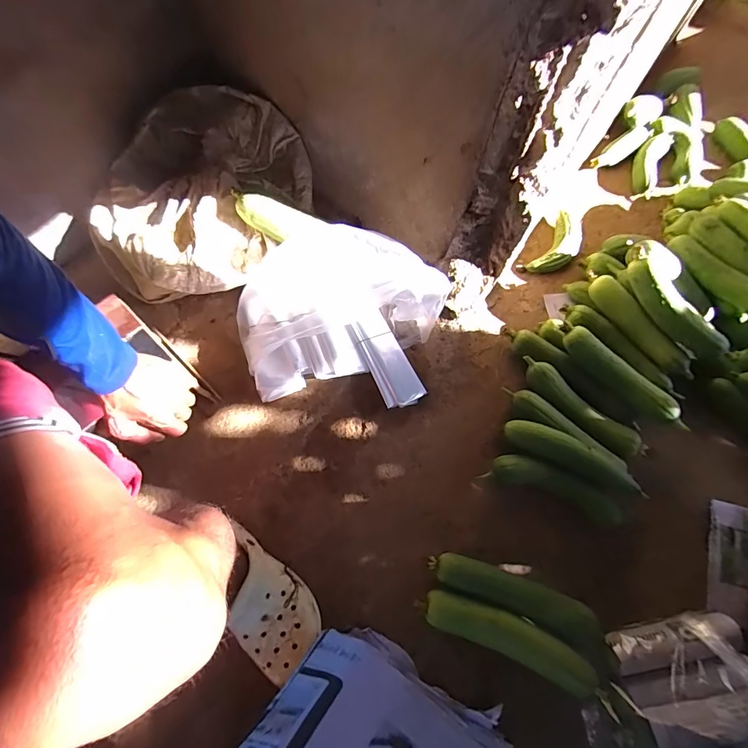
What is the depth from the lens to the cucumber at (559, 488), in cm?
66.0
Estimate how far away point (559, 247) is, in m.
0.791
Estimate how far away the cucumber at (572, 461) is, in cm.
66.2
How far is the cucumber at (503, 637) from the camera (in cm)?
58.3
